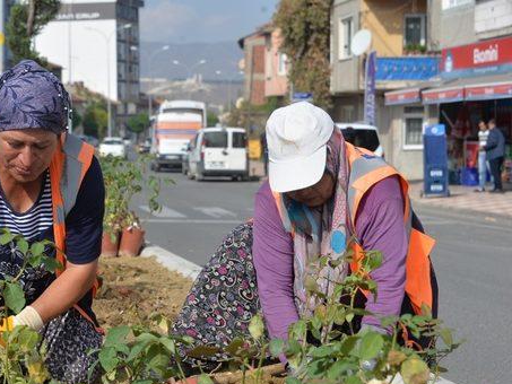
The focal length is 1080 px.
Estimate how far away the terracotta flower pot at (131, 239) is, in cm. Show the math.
Endpoints: (131, 226), (131, 257)
Physical size ≈ 31.0 cm
Apparent size = 257 - 226 = 31 px
Distance from the camera = focal length · physical size / apparent size = 1080 · 31.0 / 31 = 1080.0 cm
